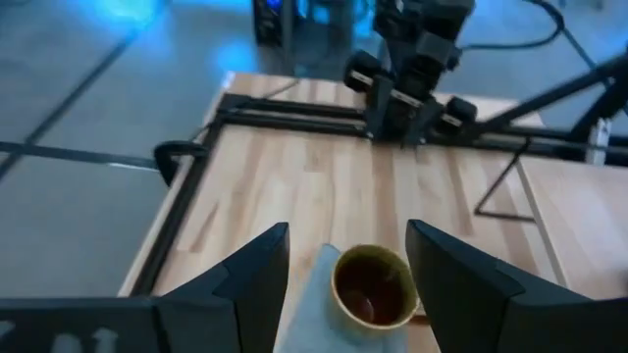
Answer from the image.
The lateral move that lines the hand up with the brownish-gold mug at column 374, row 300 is 6.8 cm to the right.
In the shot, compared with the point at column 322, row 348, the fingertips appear higher.
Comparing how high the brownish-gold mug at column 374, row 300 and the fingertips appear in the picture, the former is lower.
